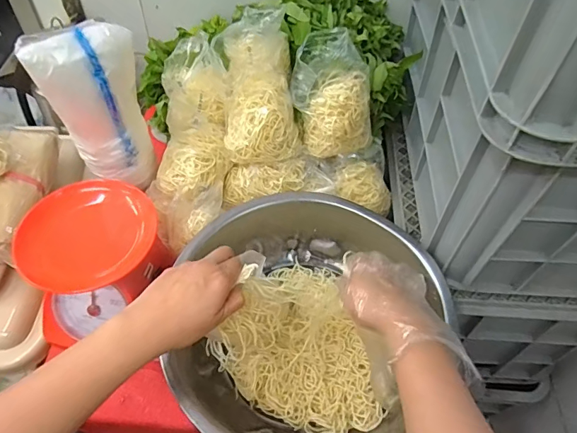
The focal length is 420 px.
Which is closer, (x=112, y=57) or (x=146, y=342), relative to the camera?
(x=146, y=342)

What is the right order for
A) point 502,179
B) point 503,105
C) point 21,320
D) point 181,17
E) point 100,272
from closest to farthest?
point 503,105
point 502,179
point 100,272
point 21,320
point 181,17

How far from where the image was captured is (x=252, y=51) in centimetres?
64.1

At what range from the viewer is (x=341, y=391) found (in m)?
0.544

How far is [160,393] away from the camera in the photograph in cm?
56.4

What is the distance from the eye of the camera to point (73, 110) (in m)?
0.543

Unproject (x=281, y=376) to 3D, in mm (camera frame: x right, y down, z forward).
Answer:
(-10, 209, 552)

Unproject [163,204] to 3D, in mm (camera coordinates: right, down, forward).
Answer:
(-186, -18, 631)

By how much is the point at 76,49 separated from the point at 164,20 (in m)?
0.409

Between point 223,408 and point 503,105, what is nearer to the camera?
point 503,105

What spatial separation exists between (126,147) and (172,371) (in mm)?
313

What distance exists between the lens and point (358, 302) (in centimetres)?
46.6

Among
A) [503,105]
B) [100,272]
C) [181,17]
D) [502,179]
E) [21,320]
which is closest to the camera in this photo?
[503,105]

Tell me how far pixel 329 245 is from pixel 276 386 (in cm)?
23.1

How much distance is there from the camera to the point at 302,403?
1.783ft

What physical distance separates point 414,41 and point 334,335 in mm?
550

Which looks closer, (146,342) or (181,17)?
(146,342)

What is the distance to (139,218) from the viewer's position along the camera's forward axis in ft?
1.725

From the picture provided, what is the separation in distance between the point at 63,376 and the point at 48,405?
0.075 feet

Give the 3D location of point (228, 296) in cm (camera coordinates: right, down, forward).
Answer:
(-6.3, 8.4, 44.5)

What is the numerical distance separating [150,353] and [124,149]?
0.317 metres

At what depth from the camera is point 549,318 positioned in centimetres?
62.2

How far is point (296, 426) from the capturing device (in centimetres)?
53.8
